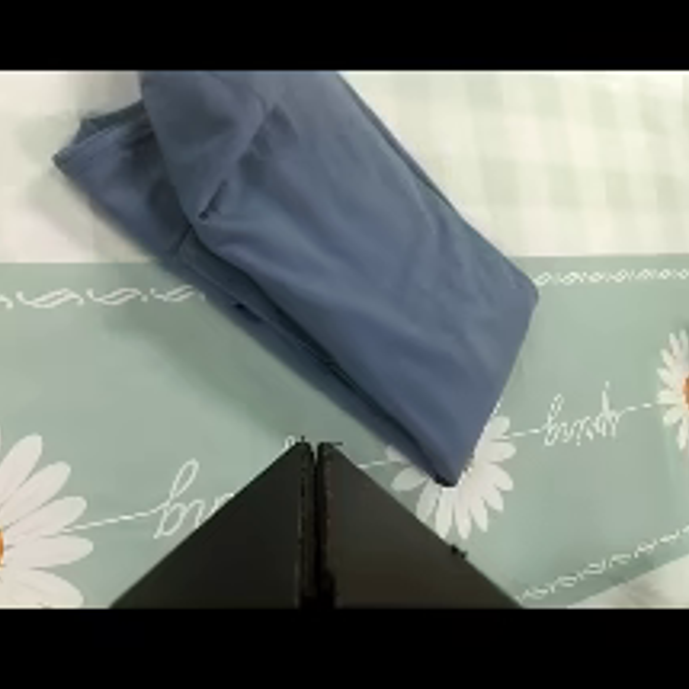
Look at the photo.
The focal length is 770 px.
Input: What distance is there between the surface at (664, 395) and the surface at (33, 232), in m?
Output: Approximately 0.544 metres.
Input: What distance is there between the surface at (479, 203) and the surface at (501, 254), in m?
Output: Approximately 0.046 metres.
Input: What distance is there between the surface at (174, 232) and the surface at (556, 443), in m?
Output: Approximately 0.333 metres.
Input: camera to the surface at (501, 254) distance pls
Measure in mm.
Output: Approximately 565 millimetres.
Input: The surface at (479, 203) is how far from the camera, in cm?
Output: Approximately 58.2 centimetres.
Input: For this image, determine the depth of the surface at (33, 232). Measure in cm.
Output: Approximately 38.2 centimetres.
